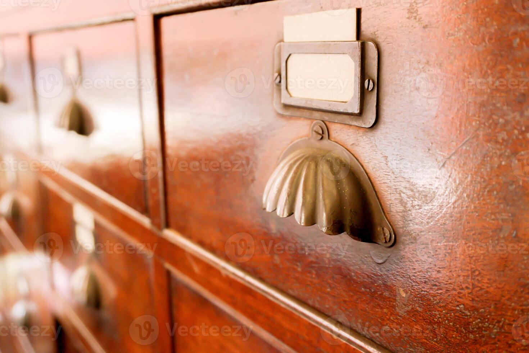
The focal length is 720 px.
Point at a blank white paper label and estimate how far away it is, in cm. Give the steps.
Pixel: (321, 26)
Edge pixels: (283, 30), (356, 23)
Span in the image = √((356 - 283)² + (30 - 23)²) = 73 px
Real span ≈ 4.0 cm
Distance = focal length · real span / span in the image = 720 · 4.0 / 73 = 39.5 cm
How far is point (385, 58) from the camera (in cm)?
37.0
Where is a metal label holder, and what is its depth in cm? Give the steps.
Pixel: (331, 108)
Edge pixels: (274, 77), (377, 89)
Span in the image = √((377 - 274)² + (89 - 77)²) = 104 px
Real span ≈ 5.6 cm
Distance = focal length · real span / span in the image = 720 · 5.6 / 104 = 38.8 cm
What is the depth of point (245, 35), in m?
0.45
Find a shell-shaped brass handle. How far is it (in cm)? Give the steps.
Pixel: (327, 190)
Edge pixels: (281, 155), (394, 240)
Span in the image = √((394 - 281)² + (240 - 155)²) = 141 px
Real span ≈ 7.6 cm
Distance = focal length · real span / span in the image = 720 · 7.6 / 141 = 38.8 cm
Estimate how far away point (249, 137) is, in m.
0.47
